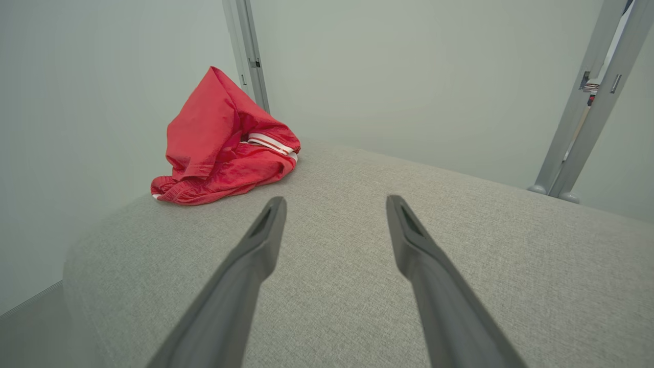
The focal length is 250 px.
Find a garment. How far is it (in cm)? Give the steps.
Location: (219, 147)
Edge pixels: (189, 205), (259, 107)
Apparent size = √((259 − 189)² + (205 − 107)²) = 120 px
Real size ≈ 19.6 cm
Depth = focal length × real size / apparent size = 250 × 19.6 / 120 = 40.8 cm
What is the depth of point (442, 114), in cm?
66.8
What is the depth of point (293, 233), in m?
0.311
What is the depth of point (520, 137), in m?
0.583
